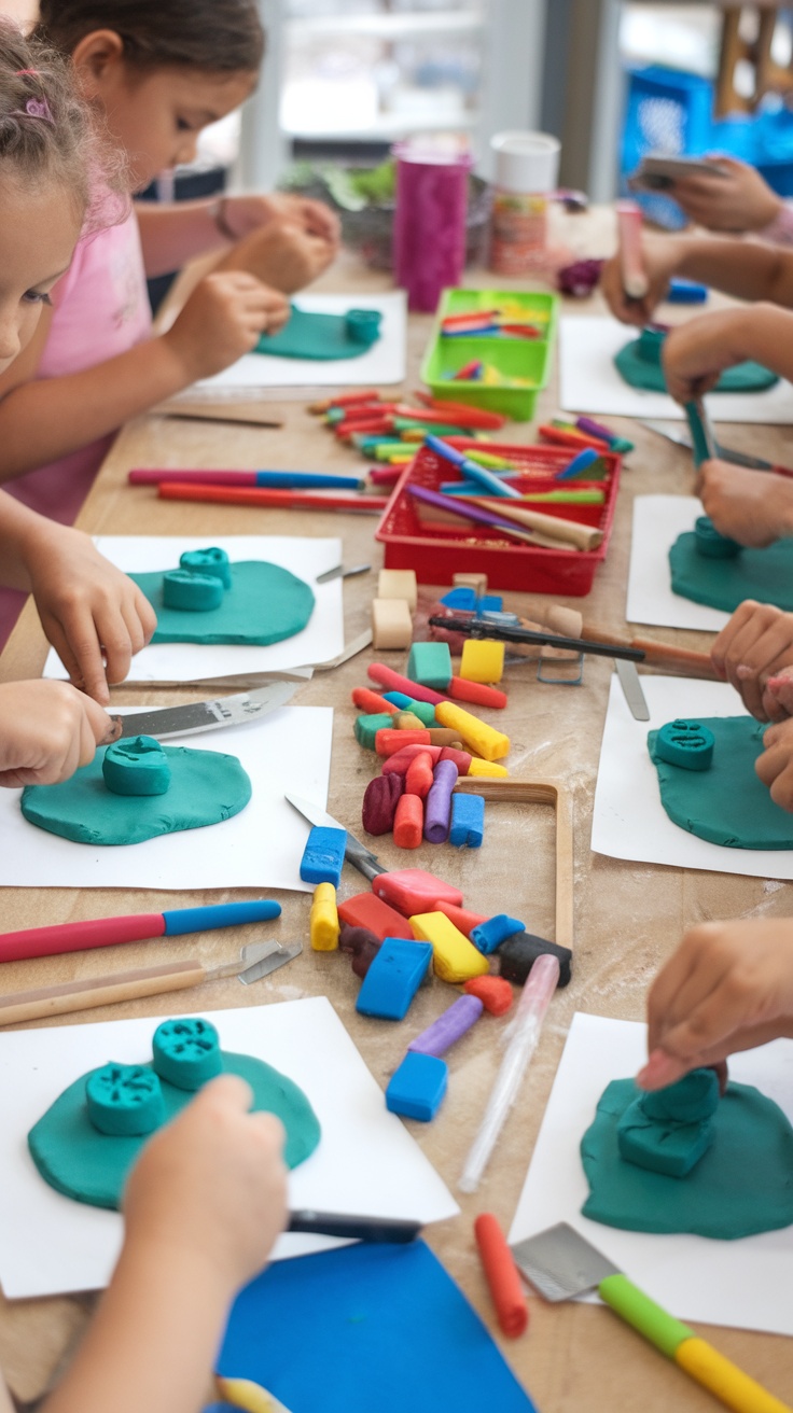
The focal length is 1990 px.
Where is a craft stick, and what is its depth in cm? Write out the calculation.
Position in the image: (270, 498)
Edges: (157, 489), (384, 506)
Apparent size = sqrt((384 - 157)^2 + (506 - 489)^2) = 228 px
Physical size ≈ 16.9 cm
Depth = focal length * physical size / apparent size = 1990 * 16.9 / 228 = 147.5 cm
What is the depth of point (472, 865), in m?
1.128
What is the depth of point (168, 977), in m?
1.042
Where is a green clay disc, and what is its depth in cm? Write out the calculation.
Position in the image: (116, 1158)
Edges: (35, 1160), (306, 1099)
Apparent size = sqrt((306 - 35)^2 + (1160 - 1099)^2) = 278 px
Physical size ≈ 13.6 cm
Depth = focal length * physical size / apparent size = 1990 * 13.6 / 278 = 97.4 cm
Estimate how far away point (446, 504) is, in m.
1.407
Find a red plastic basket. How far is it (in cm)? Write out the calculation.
Position in the image: (486, 542)
Edges: (379, 528), (611, 525)
Apparent size = sqrt((611 - 379)^2 + (528 - 525)^2) = 232 px
Physical size ≈ 16.0 cm
Depth = focal length * physical size / apparent size = 1990 * 16.0 / 232 = 137.2 cm
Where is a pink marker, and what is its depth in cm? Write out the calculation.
Position in the image: (630, 249)
Edges: (626, 200), (637, 298)
Apparent size = sqrt((637 - 626)^2 + (298 - 200)^2) = 99 px
Physical size ≈ 8.5 cm
Depth = focal length * physical size / apparent size = 1990 * 8.5 / 99 = 170.9 cm
